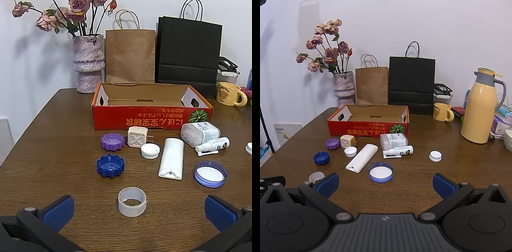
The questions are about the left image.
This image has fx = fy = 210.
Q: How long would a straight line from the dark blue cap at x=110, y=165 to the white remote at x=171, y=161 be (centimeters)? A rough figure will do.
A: 13 cm
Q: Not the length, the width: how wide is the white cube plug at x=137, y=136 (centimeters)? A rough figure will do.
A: 4 cm
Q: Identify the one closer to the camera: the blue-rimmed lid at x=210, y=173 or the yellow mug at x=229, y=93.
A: The blue-rimmed lid
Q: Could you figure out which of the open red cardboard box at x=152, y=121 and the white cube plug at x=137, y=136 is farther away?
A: The open red cardboard box
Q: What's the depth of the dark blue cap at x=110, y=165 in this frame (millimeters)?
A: 403 mm
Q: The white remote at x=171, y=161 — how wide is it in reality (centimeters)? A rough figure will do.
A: 5 cm
